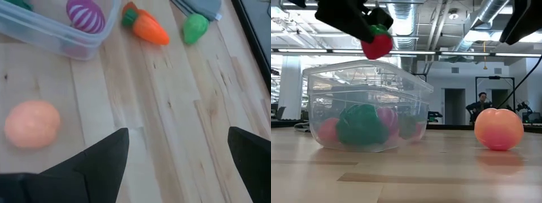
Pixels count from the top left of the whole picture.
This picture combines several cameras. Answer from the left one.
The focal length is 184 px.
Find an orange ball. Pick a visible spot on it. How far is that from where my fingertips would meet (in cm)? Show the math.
Where the fingertips would meet: at (179, 133), depth ≈ 10.9 cm
Orange ball: at (32, 124), depth ≈ 18.7 cm
Ahead = object depth − fingertip depth = 18.7 − 10.9 = 7.8 cm
Right of the fingertips ≈ -14.4 cm
Down from the fingertips ≈ 0.4 cm
Distance = √(ahead² + right² + down²) = √(7.8² + (-14.4)² + 0.4²) = 16.4 cm
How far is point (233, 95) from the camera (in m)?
0.403
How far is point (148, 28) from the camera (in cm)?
31.7
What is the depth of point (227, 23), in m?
0.481
